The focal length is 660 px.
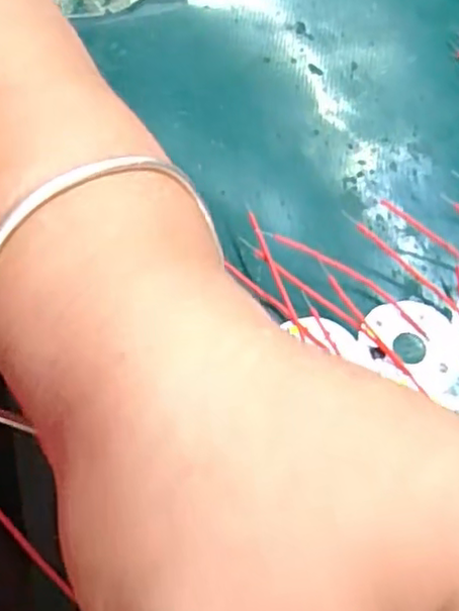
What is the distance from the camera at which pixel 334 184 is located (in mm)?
238

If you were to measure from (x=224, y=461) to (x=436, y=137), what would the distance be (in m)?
0.192

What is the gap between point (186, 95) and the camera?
246 millimetres

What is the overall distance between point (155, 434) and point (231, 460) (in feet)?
0.038

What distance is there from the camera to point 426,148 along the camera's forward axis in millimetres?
246

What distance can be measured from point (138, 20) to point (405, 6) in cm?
11.4

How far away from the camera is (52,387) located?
0.112 m

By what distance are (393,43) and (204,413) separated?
22.3 cm

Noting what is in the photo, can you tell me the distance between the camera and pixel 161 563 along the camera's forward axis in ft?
0.300

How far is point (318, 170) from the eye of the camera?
9.47 inches

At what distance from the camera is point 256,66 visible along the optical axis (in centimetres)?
25.8

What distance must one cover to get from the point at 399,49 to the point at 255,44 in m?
0.059

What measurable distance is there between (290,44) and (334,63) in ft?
0.063

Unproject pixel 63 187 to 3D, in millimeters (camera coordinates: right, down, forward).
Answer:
(-32, -23, 125)

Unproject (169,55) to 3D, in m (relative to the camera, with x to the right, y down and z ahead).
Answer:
(-0.024, -0.099, 0.253)

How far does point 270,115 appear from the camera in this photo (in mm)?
248

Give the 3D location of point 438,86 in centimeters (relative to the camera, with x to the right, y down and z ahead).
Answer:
(8.2, -8.7, 26.1)

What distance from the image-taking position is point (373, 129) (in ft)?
0.819
